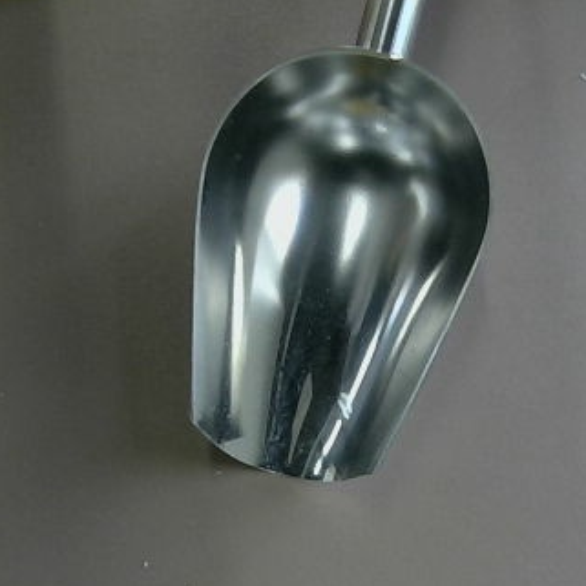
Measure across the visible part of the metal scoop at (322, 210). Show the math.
Actual size ≈ 9.6 cm
Edge pixels: (197, 197), (486, 229)
Size in pixels = √((486 - 197)² + (229 - 197)²) = 291 px
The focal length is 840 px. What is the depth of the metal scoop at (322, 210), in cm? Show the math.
Distance = focal length × actual size / size in pixels = 840 × 9.6 / 291 = 27.7 cm
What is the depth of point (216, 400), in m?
0.293
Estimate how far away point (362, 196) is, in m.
0.292
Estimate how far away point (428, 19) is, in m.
0.321
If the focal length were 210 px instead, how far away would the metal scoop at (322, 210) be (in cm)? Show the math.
Distance = focal length × actual size / size in pixels = 210 × 9.6 / 291 = 6.9 cm
